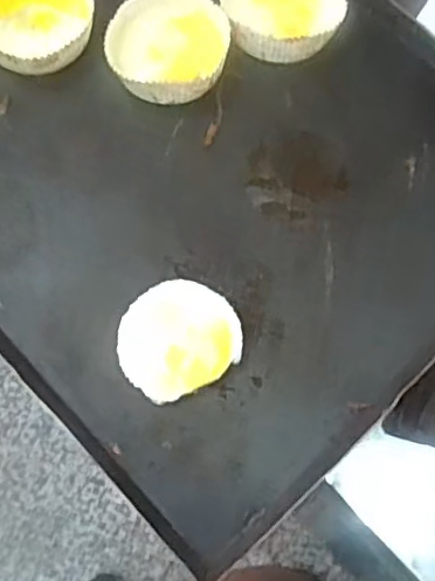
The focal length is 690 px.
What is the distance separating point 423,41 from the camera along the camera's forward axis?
0.547 metres

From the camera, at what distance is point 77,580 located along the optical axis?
4.577 feet

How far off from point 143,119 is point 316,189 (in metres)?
0.144

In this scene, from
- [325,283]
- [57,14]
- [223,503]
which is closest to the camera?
[223,503]

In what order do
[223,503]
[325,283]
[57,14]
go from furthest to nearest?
[57,14]
[325,283]
[223,503]

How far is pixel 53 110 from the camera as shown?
0.534 metres

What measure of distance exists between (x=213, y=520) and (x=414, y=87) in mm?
355

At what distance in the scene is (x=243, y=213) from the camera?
0.506 m

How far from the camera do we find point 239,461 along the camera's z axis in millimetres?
446

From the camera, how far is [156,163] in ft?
1.707

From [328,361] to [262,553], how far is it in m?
1.034

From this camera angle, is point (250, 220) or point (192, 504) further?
point (250, 220)

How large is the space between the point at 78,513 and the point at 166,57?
1.139m

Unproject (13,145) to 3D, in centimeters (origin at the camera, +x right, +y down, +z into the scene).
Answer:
(-15.5, -11.0, 52.3)

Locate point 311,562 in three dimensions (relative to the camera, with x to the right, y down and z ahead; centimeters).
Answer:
(19.3, 55.7, 142.3)

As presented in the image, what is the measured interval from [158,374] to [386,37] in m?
0.323

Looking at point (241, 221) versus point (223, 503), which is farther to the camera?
point (241, 221)

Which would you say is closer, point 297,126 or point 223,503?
point 223,503

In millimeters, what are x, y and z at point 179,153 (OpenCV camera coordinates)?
(-29, -104, 522)

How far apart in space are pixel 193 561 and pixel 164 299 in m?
0.167

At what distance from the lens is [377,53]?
1.783 feet

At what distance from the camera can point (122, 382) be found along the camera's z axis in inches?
18.15

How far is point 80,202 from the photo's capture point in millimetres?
509
